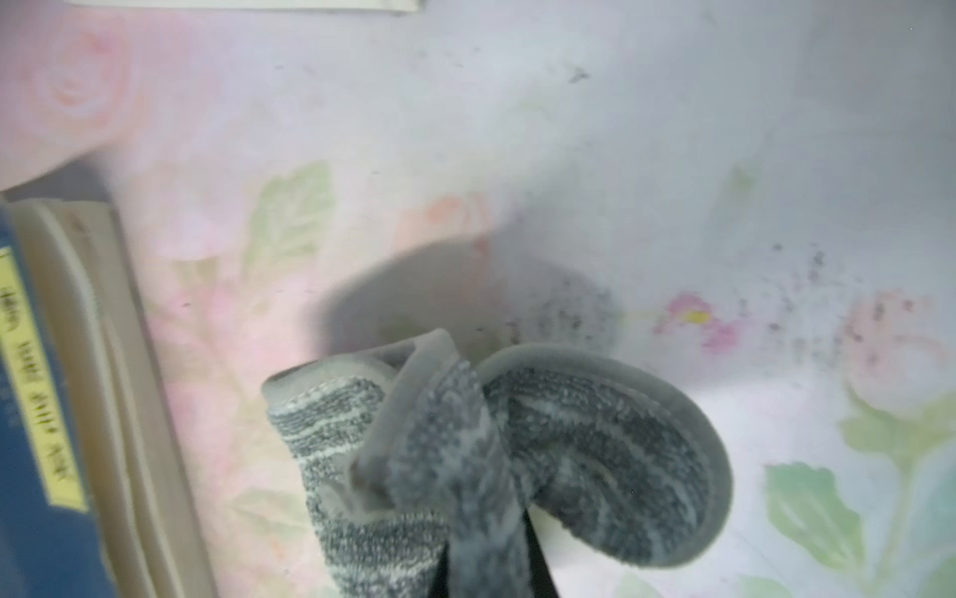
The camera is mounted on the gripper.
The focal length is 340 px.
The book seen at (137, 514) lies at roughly 0.129 m from the camera.
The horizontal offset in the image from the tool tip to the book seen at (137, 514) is 0.136 m left.
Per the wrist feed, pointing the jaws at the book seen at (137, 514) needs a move down.
